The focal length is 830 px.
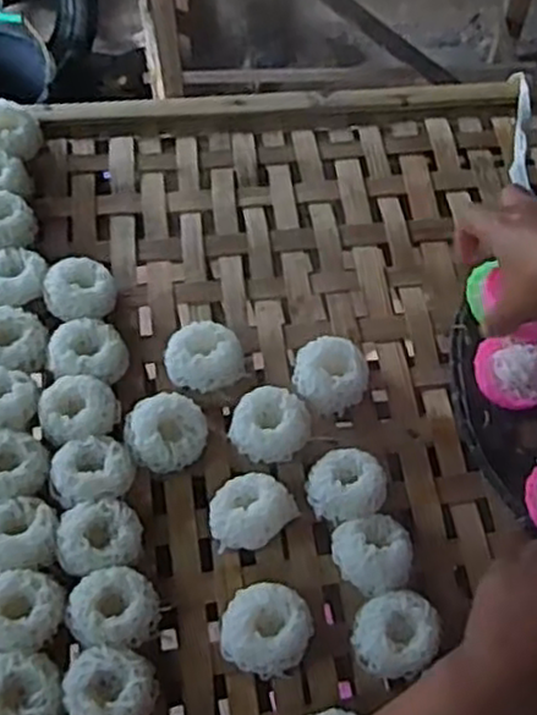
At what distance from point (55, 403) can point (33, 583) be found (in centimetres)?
12.3

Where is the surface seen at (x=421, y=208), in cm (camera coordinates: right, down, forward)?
(12.8, -12.4, 69.4)

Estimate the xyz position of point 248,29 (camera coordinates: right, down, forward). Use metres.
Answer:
(-0.045, -0.854, 2.271)

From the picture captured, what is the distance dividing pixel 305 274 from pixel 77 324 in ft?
0.58

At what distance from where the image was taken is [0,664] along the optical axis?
47.4 centimetres

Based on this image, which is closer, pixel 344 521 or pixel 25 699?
pixel 25 699

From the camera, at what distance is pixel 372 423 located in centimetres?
58.7

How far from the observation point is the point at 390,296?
2.119 feet

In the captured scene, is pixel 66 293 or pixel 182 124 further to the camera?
pixel 182 124

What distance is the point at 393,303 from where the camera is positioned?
0.64 m

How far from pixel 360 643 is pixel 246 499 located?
4.60 inches

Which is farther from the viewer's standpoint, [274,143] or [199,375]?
[274,143]

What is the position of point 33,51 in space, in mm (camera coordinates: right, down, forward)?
(-521, -681, 1988)

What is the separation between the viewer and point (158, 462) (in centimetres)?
55.2

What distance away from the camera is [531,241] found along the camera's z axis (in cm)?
46.7

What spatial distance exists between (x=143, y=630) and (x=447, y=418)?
0.834 feet

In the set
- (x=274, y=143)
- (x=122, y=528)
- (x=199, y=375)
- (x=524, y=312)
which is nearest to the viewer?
(x=524, y=312)

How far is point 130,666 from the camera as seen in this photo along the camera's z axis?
47.4 cm

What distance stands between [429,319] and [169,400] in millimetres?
212

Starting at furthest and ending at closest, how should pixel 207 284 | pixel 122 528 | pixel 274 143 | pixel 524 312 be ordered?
pixel 274 143, pixel 207 284, pixel 122 528, pixel 524 312

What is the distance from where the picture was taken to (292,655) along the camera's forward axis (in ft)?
1.58

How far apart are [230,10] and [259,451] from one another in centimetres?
193.7

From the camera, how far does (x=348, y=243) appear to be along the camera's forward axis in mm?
673
